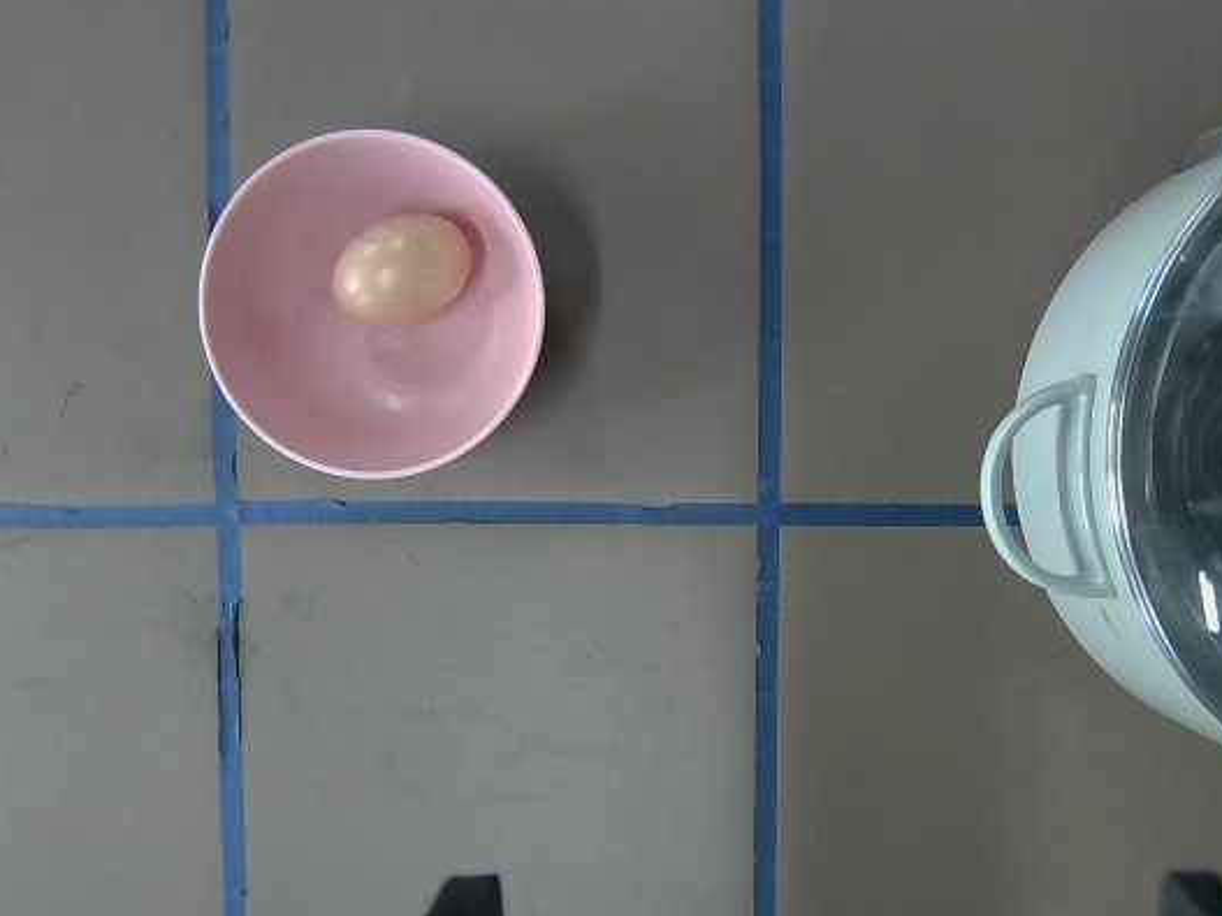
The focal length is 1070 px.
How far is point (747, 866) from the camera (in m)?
0.483
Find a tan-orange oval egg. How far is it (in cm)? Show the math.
Location: (406, 265)
Opposite edges: (335, 269), (469, 269)
Span in pixels = 469 - 335 = 134 px
True span ≈ 5.3 cm
Distance from the camera = focal length · true span / span in pixels = 1070 · 5.3 / 134 = 42.3 cm
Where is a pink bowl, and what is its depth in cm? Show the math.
Location: (346, 395)
Opposite edges: (372, 131), (372, 476)
Span in pixels = 476 - 131 = 345 px
True span ≈ 13.3 cm
Distance from the camera = focal length · true span / span in pixels = 1070 · 13.3 / 345 = 41.2 cm
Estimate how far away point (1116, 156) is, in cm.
46.3
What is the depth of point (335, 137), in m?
0.411
